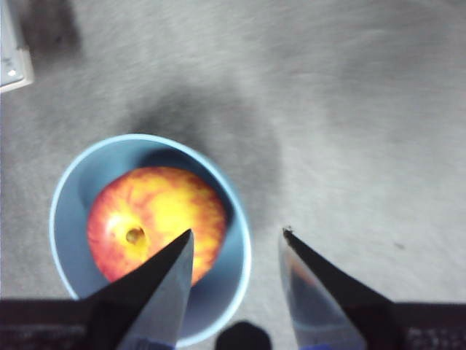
lateral offset of the blue bowl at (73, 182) from the gripper fingers?
=> 9.6 centimeters to the left
In image terms, is the apple left of the end effector? Yes or no?
=> yes
Determine if the end effector, advanced 4 centimeters along its pointing direction, would still be short of the blue bowl. Yes or no?
=> yes
Does the TCP fall short of the apple after 9 centimeters along its heading? Yes or no?
=> no
